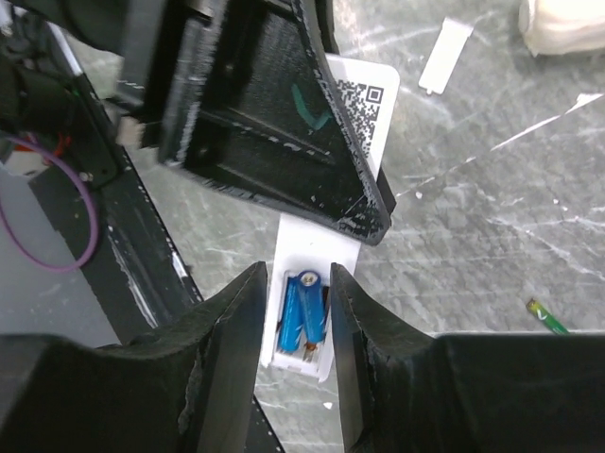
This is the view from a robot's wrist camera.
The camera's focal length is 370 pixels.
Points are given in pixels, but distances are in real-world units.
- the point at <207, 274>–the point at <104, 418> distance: 37.8 cm
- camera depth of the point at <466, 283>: 36.0 cm
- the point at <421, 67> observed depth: 34.1 cm
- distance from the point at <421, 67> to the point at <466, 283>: 20.9 cm
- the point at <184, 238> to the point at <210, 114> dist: 31.0 cm
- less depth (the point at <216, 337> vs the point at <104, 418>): the point at <104, 418>
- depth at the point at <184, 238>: 40.8 cm
